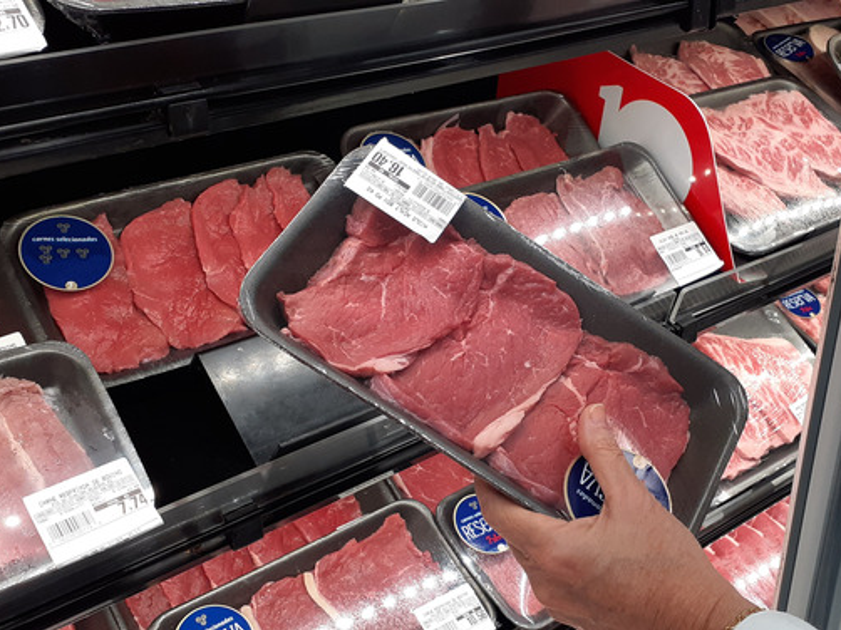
1. wondering how long the tray of sliced beef at [488, 345] is
Roughly is fine.
28 centimetres
2. how long the black plastic meat tray at [592, 304] is? Roughly is fine.
28 centimetres
3. I need the actual distance from the black plastic meat tray at [592, 304] to the raw red meat at [491, 359], not the on-screen one. Roughly is fine.
7 centimetres
4. I want the one farther from the camera, the black plastic meat tray at [592, 304] or the packaged steak in background at [776, 163].
the packaged steak in background
